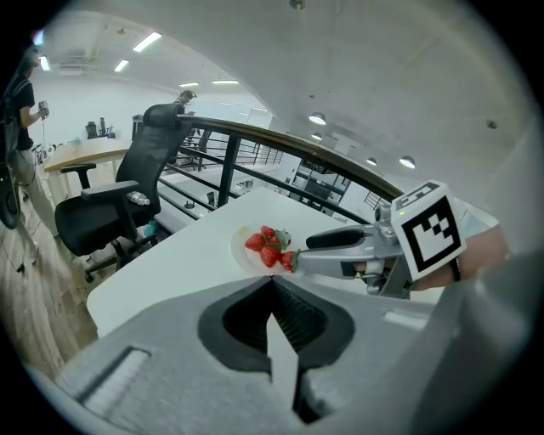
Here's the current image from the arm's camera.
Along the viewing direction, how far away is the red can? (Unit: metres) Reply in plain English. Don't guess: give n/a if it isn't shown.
n/a
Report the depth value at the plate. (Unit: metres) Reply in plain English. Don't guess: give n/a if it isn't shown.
Looks like 0.211 meters.
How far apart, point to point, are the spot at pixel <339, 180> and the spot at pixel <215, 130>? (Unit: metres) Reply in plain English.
About 7.926 meters, straight-line.
